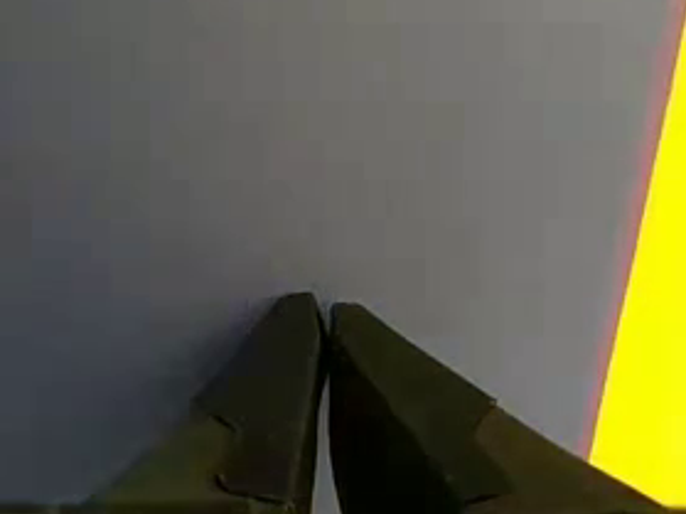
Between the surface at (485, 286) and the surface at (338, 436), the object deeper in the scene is the surface at (485, 286).
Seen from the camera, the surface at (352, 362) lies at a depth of 86mm.
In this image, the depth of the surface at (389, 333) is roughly 94mm.
